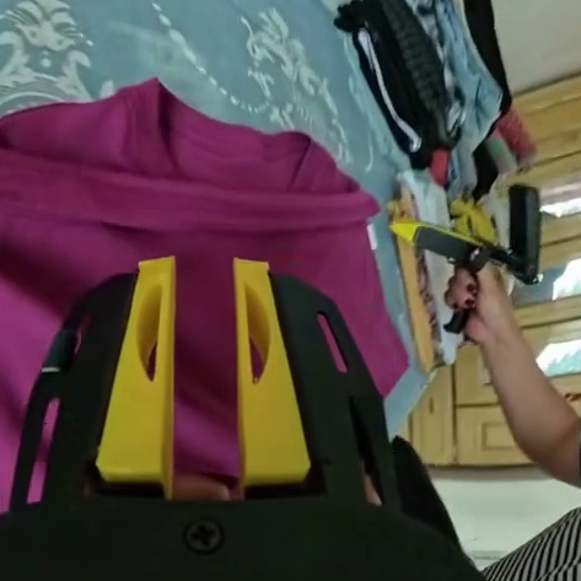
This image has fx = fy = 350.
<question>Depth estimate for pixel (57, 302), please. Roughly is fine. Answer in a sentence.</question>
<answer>From the lens, pixel (57, 302) is about 8 inches away.</answer>
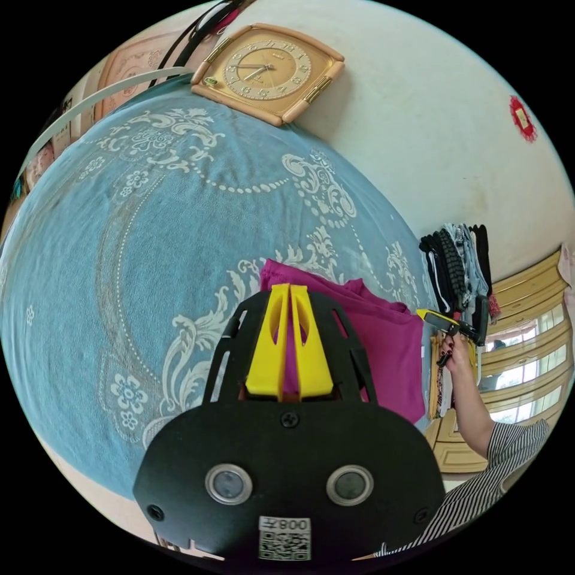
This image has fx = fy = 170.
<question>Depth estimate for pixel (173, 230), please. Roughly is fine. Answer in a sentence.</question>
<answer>From the lens, pixel (173, 230) is about 10 inches away.</answer>
